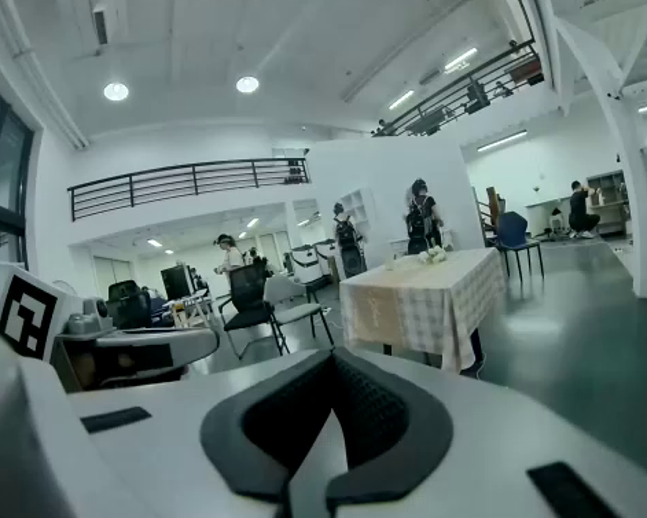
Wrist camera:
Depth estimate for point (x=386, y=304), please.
Its depth is about 0.95 meters.
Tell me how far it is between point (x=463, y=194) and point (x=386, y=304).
Estimated: 2.59 meters.
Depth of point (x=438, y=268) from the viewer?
Point (x=438, y=268) sits about 0.97 meters away.
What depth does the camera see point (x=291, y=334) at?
2.58 meters from the camera.
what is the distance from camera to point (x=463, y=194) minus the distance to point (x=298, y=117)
-3.32 meters, approximately.
